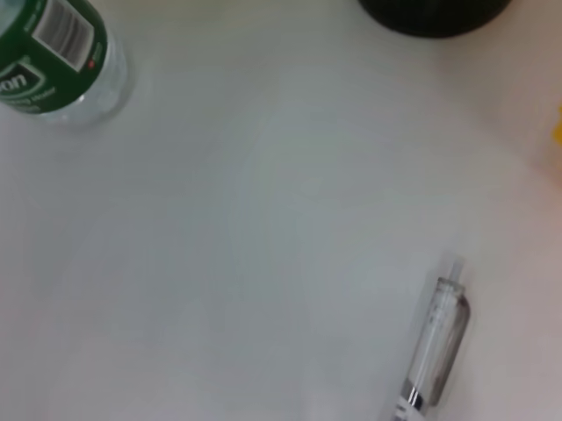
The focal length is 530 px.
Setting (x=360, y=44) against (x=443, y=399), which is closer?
(x=443, y=399)

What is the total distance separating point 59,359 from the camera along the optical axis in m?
0.241

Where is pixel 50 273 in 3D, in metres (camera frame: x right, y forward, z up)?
(-0.110, 0.250, -0.029)

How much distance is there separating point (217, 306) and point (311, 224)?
0.055 m

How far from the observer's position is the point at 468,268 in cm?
21.9

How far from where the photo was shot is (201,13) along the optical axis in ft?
0.872

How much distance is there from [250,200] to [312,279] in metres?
0.046

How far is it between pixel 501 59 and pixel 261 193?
0.398 ft

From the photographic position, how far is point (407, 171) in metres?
0.232

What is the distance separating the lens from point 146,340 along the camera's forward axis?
0.236 m

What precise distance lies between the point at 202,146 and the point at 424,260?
114 mm

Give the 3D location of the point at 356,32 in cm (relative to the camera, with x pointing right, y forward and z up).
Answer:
(3.2, 25.0, 8.4)

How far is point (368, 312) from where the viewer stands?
22.2 centimetres

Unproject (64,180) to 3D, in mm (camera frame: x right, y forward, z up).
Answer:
(-107, 259, 15)

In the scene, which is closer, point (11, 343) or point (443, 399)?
point (443, 399)

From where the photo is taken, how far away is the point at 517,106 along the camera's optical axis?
9.06 inches

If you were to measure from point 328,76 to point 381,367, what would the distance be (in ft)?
0.430

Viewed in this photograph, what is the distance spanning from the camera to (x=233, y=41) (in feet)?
0.852

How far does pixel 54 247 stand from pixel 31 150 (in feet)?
0.171

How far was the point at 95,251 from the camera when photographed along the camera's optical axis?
24.9 cm
